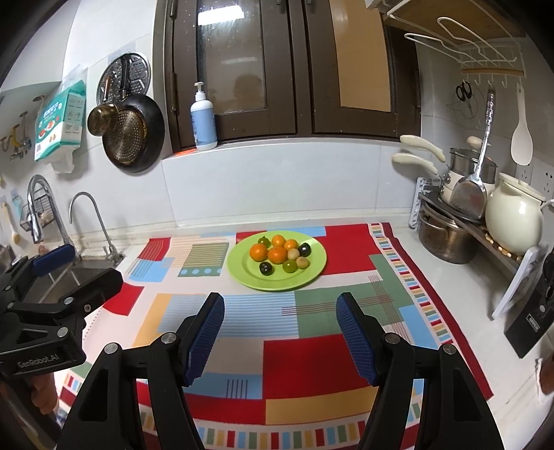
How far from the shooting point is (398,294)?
1.176 feet

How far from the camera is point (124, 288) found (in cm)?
40.0

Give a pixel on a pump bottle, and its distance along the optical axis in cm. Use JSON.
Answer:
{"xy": [204, 121], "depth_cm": 44.5}

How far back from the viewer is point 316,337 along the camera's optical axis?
0.992ft

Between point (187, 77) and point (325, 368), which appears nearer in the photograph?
point (325, 368)

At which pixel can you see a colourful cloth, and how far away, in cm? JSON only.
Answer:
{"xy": [312, 363], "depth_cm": 26.2}

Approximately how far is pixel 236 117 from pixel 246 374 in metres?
0.573

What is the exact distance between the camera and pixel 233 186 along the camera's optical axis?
20.81 inches

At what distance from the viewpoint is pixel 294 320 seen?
336 mm

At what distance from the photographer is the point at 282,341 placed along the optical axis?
0.301 m

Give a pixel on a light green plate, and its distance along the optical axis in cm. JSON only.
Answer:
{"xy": [242, 273], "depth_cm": 42.7}

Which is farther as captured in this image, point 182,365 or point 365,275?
point 365,275

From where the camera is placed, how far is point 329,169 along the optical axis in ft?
1.677

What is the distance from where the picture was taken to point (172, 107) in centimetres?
44.9

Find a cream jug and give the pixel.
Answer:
(516, 218)

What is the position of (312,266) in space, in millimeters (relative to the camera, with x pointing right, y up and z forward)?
(66, -59, 436)

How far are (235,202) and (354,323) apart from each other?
505 millimetres

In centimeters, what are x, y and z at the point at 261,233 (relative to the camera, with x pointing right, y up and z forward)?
(-4.8, 1.2, 55.6)

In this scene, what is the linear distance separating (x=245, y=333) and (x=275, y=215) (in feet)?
1.100

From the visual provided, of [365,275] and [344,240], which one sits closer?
[365,275]

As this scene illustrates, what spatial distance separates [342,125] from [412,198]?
0.976ft
